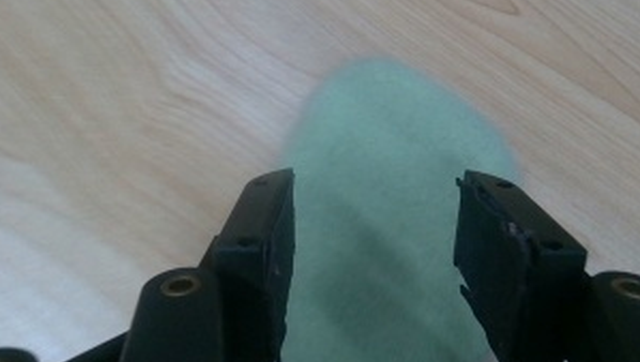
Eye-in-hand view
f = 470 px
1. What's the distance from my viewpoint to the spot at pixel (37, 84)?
About 157 mm.
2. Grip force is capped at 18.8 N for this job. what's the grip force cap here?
The grip force cap is 18.8 N.
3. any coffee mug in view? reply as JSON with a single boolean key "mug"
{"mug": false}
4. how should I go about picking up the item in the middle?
Centre it before closing, then squeeze slowly and gently in case it's soft.
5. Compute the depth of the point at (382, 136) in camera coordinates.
About 154 mm.
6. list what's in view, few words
rounded green fuzzy-looking item, two black gripper jaws, light wood-grain surface
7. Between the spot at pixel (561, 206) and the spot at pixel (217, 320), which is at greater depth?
The spot at pixel (561, 206).
